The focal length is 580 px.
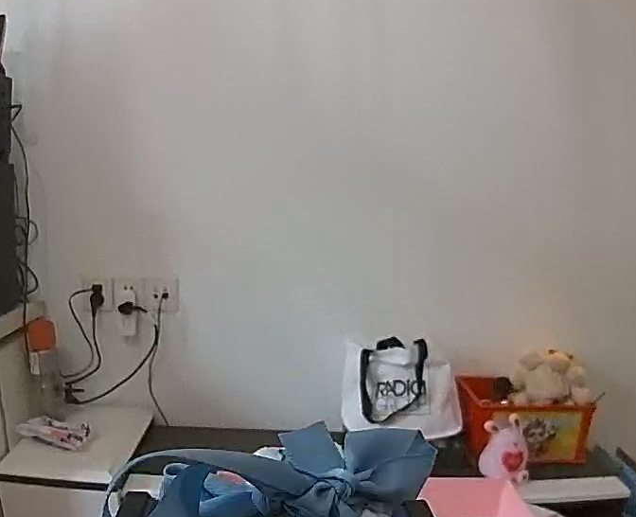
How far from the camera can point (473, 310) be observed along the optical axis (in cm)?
167.9

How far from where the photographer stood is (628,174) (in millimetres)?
1641

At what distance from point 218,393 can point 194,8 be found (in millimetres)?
1125

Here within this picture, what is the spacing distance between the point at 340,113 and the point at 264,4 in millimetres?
382

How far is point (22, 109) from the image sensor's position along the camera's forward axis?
161.0 cm

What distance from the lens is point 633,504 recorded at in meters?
1.38

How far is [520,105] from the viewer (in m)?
1.62

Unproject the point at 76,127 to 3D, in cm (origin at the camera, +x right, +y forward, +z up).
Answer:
(-68.6, 161.7, 40.1)

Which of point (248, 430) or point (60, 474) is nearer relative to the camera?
point (60, 474)

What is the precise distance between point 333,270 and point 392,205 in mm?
245

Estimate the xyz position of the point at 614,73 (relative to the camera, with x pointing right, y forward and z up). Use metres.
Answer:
(0.900, 1.610, 0.593)

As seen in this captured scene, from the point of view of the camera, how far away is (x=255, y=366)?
66.72 inches

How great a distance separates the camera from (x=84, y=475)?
4.202 feet

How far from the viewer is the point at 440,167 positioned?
1639 mm

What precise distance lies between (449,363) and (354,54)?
912 millimetres

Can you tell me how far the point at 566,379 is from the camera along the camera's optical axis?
5.109ft

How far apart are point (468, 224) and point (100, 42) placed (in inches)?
46.21

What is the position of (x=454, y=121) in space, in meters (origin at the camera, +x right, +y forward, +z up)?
(0.383, 1.626, 0.390)

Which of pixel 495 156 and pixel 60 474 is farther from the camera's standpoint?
pixel 495 156

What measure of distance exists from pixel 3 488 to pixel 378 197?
1.25 meters
